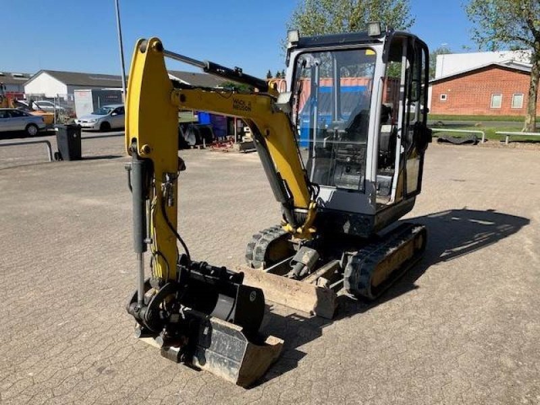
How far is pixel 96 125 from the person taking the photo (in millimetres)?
27984

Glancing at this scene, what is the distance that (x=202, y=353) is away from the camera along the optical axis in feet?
11.8

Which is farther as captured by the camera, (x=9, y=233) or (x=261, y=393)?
(x=9, y=233)

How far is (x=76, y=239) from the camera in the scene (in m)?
7.16

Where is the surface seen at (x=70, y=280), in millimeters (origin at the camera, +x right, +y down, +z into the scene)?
(-2402, 939, 5512)

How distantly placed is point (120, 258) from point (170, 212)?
319 cm

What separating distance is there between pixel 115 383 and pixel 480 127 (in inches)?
1203

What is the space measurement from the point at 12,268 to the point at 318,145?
421 centimetres

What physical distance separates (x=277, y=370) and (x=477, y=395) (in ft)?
4.99

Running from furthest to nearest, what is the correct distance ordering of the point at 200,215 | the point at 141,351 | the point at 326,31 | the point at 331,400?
the point at 326,31 > the point at 200,215 > the point at 141,351 > the point at 331,400

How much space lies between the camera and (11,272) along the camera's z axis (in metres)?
5.77

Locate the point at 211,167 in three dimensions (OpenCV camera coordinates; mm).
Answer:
(-1883, -1121, 14758)

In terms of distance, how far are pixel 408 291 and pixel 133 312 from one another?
10.5ft

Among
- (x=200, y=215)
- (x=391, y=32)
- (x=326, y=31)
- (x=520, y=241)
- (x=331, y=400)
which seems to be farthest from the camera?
(x=326, y=31)

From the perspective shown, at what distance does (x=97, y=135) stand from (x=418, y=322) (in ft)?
81.6

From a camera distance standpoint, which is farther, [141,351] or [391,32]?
[391,32]

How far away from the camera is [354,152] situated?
5168 millimetres

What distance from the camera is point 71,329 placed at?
438cm

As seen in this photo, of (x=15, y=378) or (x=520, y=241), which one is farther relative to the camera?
(x=520, y=241)

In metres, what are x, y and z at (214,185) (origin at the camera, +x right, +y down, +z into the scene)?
(-1.43, -0.42, 11.74)

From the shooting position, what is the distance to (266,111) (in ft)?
13.7

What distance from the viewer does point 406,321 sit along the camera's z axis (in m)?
4.53

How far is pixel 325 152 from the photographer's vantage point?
5.41m
